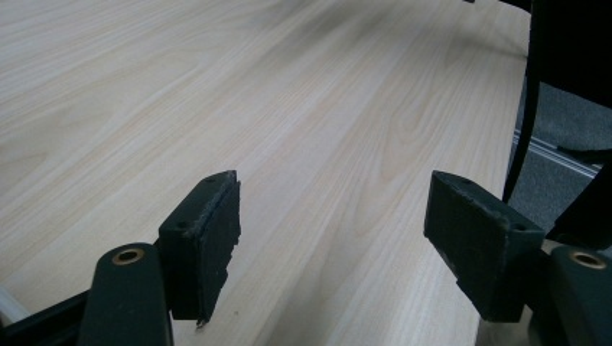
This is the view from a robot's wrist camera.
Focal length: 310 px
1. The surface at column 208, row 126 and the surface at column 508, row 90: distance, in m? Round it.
About 0.25 metres apart.
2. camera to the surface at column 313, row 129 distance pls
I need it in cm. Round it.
It's 21 centimetres away.
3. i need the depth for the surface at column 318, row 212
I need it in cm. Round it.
It's 17 centimetres away.
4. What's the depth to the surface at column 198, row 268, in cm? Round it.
I'd say 7 centimetres.
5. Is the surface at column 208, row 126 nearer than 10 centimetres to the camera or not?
nope
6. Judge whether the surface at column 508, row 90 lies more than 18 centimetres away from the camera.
yep
